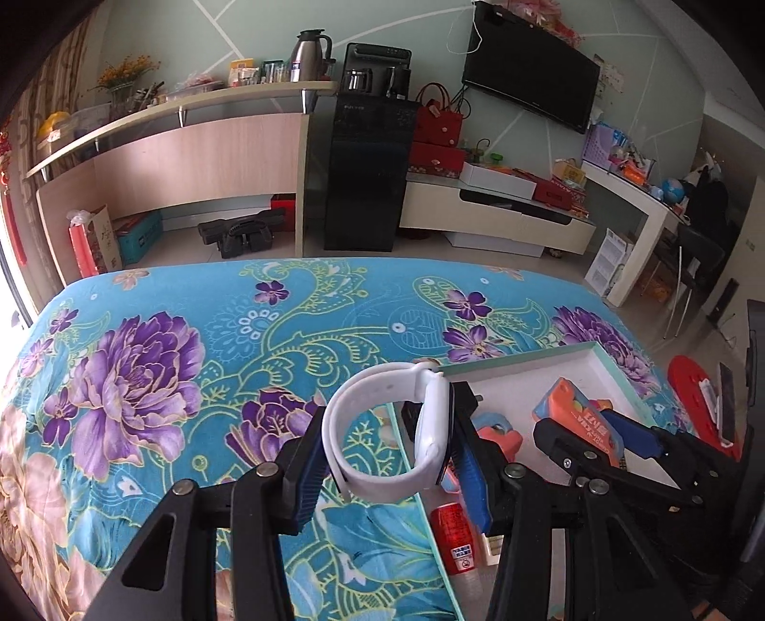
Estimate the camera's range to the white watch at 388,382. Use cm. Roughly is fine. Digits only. 12
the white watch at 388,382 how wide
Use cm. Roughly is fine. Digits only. 4
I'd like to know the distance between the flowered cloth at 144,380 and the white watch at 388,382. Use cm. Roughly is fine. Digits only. 27
